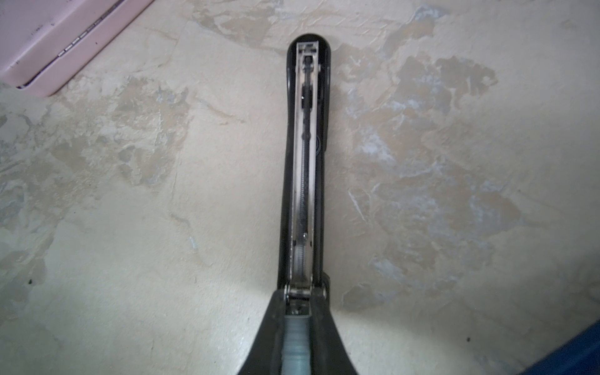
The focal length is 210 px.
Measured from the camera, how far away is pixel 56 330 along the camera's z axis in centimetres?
15.1

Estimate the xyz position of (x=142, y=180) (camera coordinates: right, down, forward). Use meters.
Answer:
(-0.118, -0.003, 0.161)

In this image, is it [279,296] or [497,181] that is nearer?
[279,296]

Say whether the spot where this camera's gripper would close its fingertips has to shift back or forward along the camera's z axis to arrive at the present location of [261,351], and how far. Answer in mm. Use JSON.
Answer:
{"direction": "back", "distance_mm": 32}

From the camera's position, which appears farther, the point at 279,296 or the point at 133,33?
the point at 133,33

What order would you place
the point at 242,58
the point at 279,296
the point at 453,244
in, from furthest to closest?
the point at 242,58 → the point at 453,244 → the point at 279,296

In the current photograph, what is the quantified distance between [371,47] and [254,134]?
0.10 metres

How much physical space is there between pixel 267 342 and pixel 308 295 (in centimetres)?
4.8

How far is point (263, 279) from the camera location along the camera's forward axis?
13.7 cm

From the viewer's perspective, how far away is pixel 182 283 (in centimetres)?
14.4

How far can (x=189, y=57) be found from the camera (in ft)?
0.57

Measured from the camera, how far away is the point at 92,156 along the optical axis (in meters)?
0.17

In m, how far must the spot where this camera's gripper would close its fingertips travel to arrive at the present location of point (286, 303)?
0.01

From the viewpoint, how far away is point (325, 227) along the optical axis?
13.7 centimetres

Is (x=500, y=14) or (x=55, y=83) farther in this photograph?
(x=55, y=83)

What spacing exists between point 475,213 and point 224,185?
162 mm

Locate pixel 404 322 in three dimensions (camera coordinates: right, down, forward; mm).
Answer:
(63, 75, 123)

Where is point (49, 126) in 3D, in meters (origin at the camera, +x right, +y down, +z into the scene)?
(-0.214, -0.048, 0.183)

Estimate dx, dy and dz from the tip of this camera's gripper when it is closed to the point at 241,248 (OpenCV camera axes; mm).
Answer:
(-36, -10, 48)

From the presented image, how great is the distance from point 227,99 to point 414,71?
5.39 inches

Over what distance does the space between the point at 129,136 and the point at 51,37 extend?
0.09m

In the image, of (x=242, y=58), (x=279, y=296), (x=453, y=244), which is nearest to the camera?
(x=279, y=296)

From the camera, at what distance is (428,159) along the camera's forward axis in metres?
0.14

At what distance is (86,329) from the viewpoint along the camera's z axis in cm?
14.8

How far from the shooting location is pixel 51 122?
0.18 meters

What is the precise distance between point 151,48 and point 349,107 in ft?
0.58

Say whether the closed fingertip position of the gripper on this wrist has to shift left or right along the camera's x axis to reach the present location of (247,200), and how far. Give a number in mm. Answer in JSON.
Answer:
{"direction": "left", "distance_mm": 33}
